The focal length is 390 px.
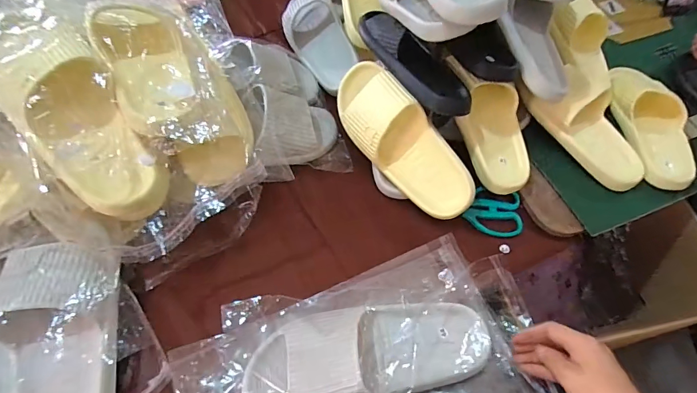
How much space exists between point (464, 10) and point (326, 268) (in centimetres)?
38.2

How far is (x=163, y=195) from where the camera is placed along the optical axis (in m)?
0.498

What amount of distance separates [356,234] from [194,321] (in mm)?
249

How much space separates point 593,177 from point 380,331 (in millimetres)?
412

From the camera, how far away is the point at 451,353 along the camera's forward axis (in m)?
0.468

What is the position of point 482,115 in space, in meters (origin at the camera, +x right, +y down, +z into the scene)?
(0.205, -0.124, 0.595)

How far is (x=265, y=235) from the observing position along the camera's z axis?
21.99 inches

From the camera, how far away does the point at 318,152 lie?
0.615 metres

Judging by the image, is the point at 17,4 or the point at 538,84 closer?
the point at 17,4

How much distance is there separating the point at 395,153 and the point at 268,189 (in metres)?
0.188

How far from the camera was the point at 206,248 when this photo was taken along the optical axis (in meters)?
0.523

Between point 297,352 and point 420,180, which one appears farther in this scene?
point 420,180

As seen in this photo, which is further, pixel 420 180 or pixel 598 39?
pixel 598 39

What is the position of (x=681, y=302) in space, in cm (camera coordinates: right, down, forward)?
(60.8, 19.3, 70.0)

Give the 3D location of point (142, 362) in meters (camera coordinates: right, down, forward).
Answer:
(-0.233, 0.188, 0.456)

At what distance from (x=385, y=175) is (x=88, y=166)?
361 mm

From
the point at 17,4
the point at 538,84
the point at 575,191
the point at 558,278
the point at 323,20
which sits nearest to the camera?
the point at 17,4

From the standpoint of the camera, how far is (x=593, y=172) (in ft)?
1.954

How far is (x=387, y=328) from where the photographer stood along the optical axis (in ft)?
1.557

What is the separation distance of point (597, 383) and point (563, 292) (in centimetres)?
62.8

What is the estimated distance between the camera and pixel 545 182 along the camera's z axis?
60.9cm

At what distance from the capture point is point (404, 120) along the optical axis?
0.537 m

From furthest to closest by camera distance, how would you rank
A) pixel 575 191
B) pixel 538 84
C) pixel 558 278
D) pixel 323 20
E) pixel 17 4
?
1. pixel 558 278
2. pixel 323 20
3. pixel 575 191
4. pixel 538 84
5. pixel 17 4
